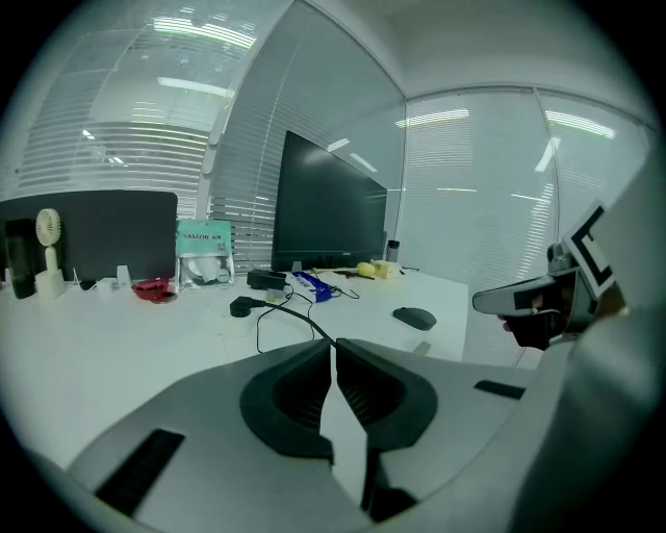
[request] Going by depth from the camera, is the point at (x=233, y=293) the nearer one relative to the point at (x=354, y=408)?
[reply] no
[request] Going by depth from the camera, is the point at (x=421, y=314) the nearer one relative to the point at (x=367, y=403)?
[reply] no
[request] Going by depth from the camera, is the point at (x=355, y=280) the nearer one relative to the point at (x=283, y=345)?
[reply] no
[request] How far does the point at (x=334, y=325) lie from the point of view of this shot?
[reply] 0.306 m
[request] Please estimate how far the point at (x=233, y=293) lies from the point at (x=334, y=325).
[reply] 0.232 m
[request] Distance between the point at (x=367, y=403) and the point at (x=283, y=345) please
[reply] 0.188 m
